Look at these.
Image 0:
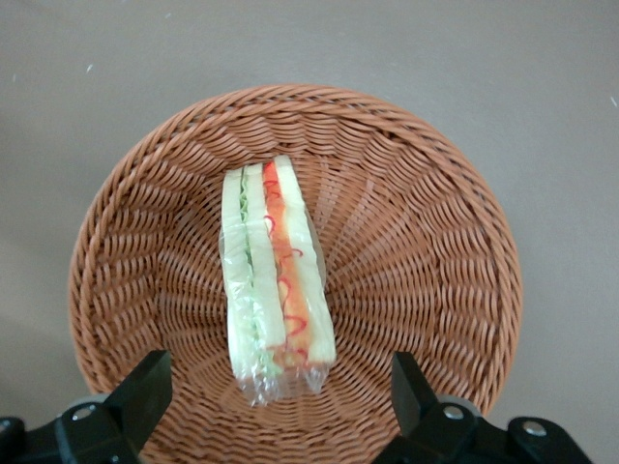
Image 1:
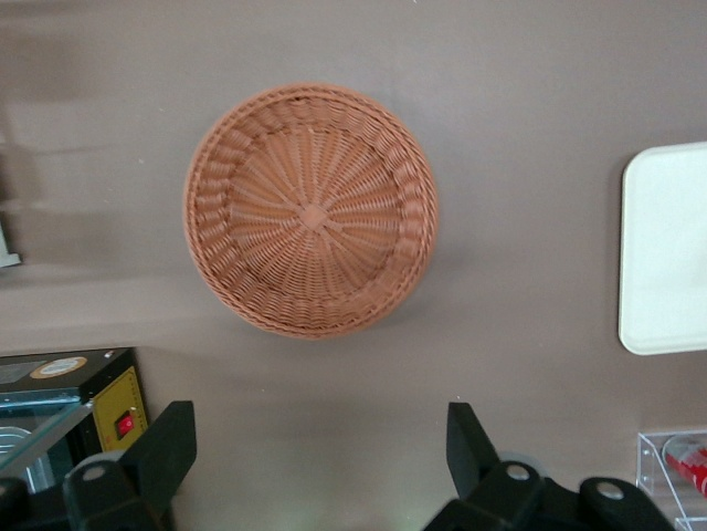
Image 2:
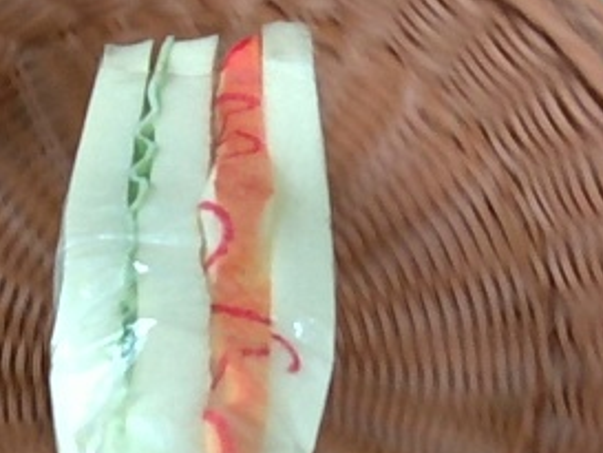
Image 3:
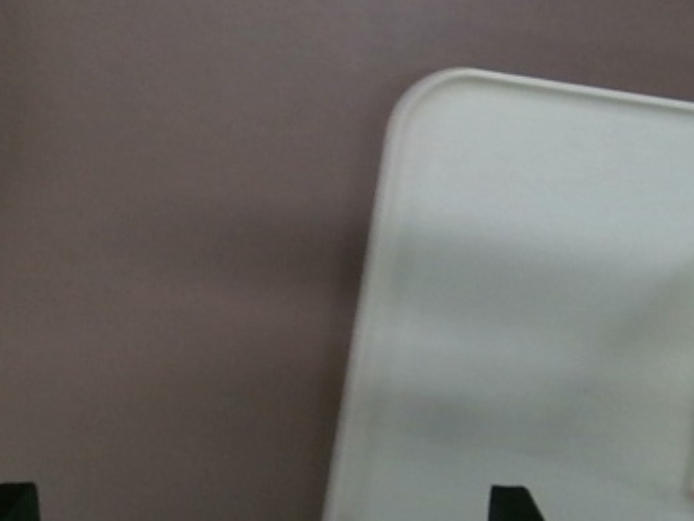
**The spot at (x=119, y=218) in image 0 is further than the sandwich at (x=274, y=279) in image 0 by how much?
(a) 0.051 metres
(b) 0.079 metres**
(a) 0.051 metres

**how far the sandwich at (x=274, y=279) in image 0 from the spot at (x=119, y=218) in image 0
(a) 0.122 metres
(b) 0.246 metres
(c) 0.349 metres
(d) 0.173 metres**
(a) 0.122 metres

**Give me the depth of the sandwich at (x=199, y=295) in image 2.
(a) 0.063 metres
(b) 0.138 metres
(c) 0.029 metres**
(b) 0.138 metres

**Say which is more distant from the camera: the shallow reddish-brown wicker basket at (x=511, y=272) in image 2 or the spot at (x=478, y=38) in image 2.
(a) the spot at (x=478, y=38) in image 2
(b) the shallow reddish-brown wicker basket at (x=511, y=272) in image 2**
(b) the shallow reddish-brown wicker basket at (x=511, y=272) in image 2

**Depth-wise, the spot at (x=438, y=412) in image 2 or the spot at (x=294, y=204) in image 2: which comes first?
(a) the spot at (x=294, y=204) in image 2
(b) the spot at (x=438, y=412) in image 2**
(a) the spot at (x=294, y=204) in image 2

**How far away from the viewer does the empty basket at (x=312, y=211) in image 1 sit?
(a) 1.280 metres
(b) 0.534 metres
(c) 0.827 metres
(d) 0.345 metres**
(b) 0.534 metres

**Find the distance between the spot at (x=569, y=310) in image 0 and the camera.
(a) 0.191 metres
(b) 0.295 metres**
(b) 0.295 metres

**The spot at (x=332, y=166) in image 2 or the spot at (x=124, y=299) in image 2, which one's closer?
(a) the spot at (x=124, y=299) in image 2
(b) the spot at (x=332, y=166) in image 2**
(a) the spot at (x=124, y=299) in image 2

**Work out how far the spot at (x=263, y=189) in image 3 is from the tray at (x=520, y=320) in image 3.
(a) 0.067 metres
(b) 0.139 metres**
(b) 0.139 metres

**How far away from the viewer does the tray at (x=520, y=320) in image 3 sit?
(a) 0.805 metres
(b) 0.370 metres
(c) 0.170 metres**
(b) 0.370 metres

